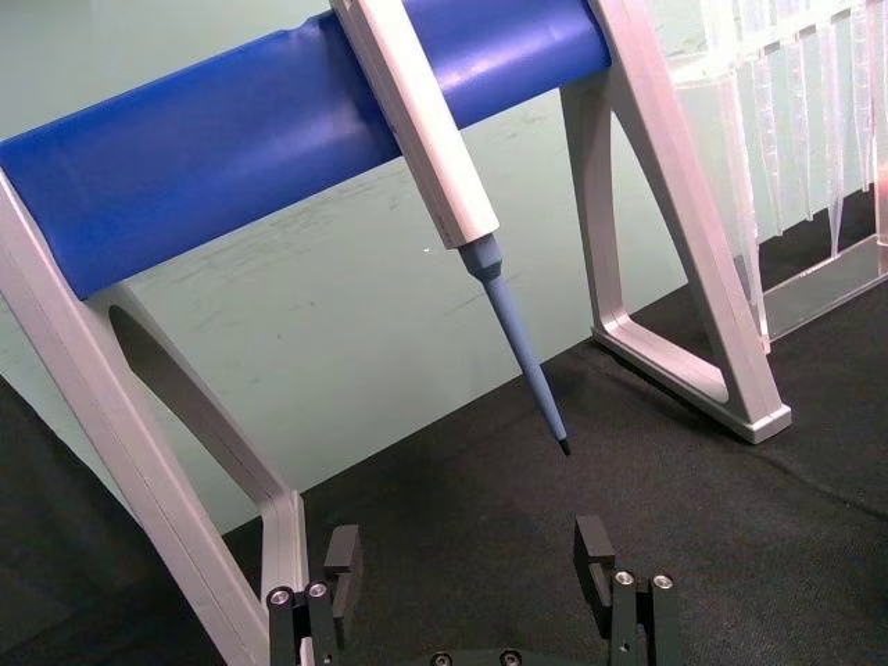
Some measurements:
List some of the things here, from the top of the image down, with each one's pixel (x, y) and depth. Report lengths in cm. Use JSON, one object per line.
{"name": "white and blue pipette", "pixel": [387, 47], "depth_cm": 21.1}
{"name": "clear plastic serological pipette", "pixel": [860, 52], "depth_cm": 35.1}
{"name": "clear plastic serological pipette", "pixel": [833, 117], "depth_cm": 39.2}
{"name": "clear plastic serological pipette", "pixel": [743, 219], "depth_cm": 32.1}

